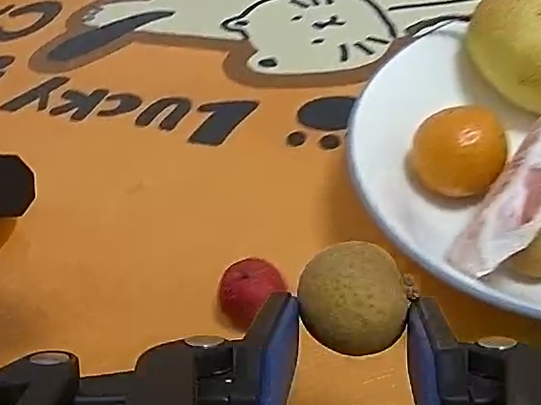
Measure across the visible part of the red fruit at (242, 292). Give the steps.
Physical size ≈ 2.6 cm
Edge pixels: (222, 311), (272, 265)
Size in pixels = √((272 − 222)² + (311 − 265)²) = 68 px
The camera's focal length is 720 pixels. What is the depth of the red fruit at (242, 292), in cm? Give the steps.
Depth = focal length × physical size ÷ size in pixels = 720 × 2.6 ÷ 68 = 27.5 cm
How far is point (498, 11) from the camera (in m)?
0.313
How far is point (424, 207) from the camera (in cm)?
28.4
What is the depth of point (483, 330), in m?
0.250
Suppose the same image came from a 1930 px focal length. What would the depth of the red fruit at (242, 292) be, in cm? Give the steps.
Depth = focal length × physical size ÷ size in pixels = 1930 × 2.6 ÷ 68 = 73.8 cm
